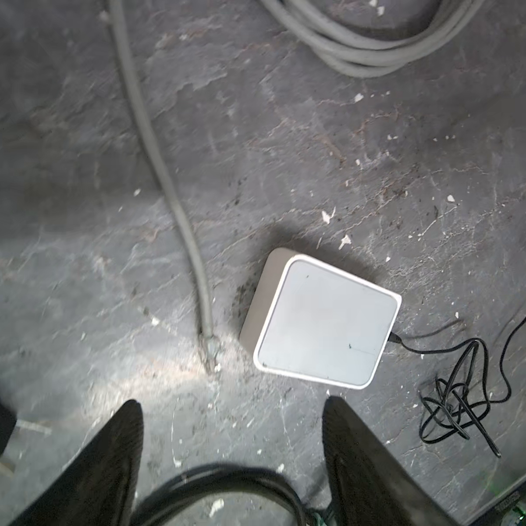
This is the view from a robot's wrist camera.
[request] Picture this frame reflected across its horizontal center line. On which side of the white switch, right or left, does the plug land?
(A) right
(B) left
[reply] B
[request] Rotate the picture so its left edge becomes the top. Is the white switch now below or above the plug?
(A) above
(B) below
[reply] B
